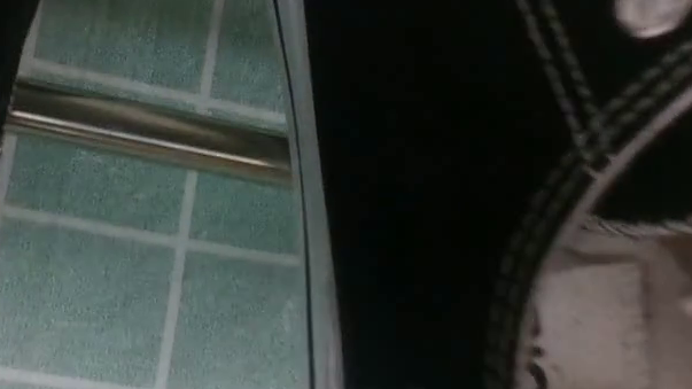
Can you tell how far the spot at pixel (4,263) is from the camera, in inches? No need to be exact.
10 inches, roughly.
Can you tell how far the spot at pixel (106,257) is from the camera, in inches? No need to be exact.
10 inches, roughly.
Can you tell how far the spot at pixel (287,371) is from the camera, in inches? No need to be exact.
10 inches, roughly.
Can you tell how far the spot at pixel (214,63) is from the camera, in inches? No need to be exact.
11 inches, roughly.
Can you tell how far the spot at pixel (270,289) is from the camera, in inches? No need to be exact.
10 inches, roughly.
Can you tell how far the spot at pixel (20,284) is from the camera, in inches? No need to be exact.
10 inches, roughly.
